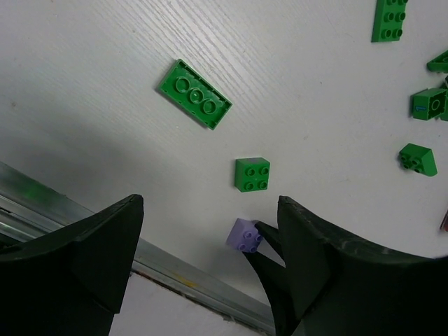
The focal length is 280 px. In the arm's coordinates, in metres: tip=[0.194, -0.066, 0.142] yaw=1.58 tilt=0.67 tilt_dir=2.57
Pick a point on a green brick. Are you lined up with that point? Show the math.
Green brick: at (253, 171)
Going straight down, the gripper lands at: (160, 145)
Error right in the image ≈ 0.090 m
Error up in the image ≈ -0.031 m
Image right, in the arm's axes = (cos(yaw), sin(yaw)) = (cos(1.58), sin(1.58)) = (-0.009, 1.000)
Image up, in the arm's axes = (-sin(yaw), cos(yaw)) = (-1.000, -0.009)
Move = error right × image right + error up × image up = 0.090 × (-0.009, 1.000) + (-0.031) × (-1.000, -0.009) = (0.030, 0.090) m
New position = tip + move = (0.194, -0.066) + (0.030, 0.090) = (0.224, 0.024) m
Distance to move = √(0.030² + 0.090²) = 0.095 m
Lined up (within 0.02 m)? 0.095 ≥ 0.02, so no
